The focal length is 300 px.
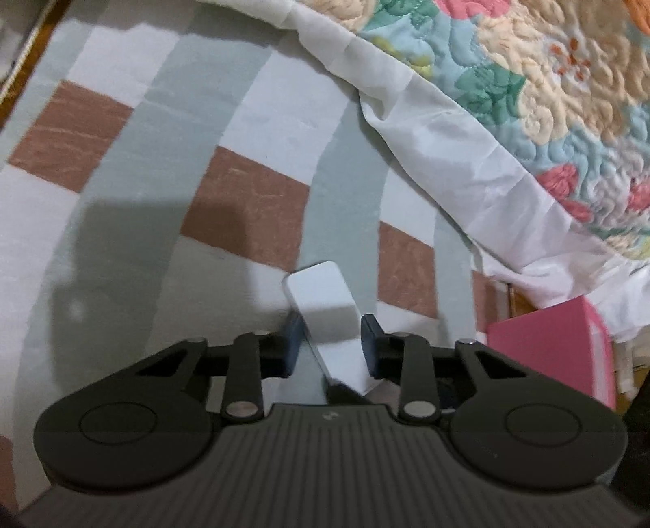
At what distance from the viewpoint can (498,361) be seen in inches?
3.10

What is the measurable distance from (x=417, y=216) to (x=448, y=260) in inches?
2.17

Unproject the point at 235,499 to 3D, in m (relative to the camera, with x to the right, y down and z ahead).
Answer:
(-0.015, 0.041, 0.035)

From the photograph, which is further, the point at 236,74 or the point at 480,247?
the point at 480,247

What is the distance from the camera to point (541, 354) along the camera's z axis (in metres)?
0.21

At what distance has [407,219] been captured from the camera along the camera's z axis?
259 mm

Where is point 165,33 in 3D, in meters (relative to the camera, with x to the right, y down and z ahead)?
(-0.107, -0.143, 0.140)

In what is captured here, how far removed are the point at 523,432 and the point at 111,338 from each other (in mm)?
156

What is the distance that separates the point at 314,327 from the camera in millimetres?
164

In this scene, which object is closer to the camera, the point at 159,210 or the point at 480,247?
the point at 159,210

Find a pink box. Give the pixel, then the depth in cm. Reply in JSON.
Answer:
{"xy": [557, 349], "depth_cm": 19.9}

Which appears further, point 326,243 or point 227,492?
point 326,243

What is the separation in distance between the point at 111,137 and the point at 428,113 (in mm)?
220

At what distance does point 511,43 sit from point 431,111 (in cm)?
9.2

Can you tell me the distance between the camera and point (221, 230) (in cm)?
16.4

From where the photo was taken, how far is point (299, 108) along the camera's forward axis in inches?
7.88

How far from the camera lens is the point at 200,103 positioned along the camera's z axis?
6.71 inches

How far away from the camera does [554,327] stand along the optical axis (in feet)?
0.69

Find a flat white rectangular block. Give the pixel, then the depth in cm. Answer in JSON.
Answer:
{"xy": [325, 309], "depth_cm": 16.9}
